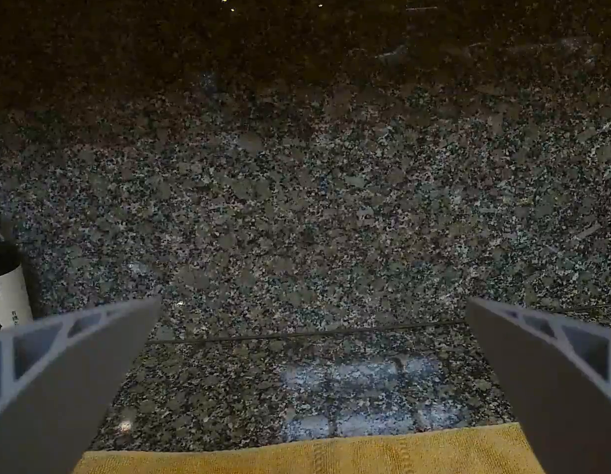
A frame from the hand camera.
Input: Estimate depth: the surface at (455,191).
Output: I'd say 54.1 cm.
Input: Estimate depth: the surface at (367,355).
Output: I'd say 54.7 cm.
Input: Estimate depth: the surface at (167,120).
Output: I'd say 50.5 cm.
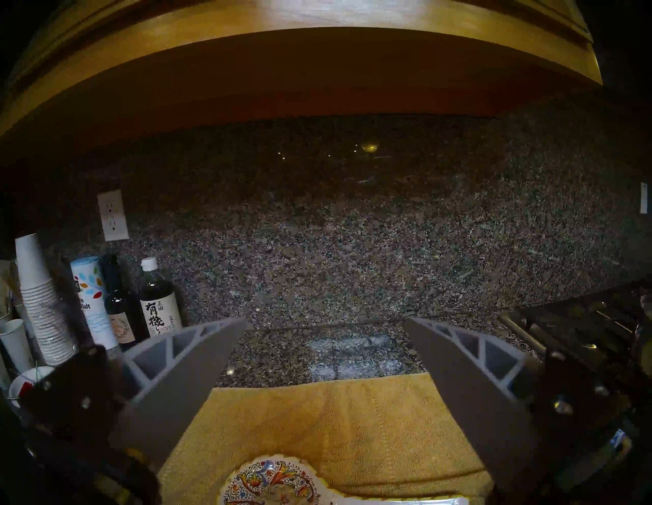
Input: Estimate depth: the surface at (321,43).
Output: I'd say 22.1 cm.
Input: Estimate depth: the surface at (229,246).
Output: I'd say 51.7 cm.
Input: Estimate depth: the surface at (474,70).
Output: I'd say 27.4 cm.
